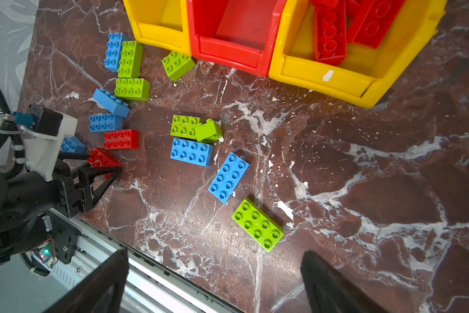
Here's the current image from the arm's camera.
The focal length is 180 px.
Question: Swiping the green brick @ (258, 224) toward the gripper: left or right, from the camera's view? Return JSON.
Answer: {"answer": "left"}

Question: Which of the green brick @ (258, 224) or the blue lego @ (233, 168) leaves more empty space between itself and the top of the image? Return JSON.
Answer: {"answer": "the green brick"}

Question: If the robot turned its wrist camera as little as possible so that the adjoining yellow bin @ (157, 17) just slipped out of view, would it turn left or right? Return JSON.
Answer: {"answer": "right"}

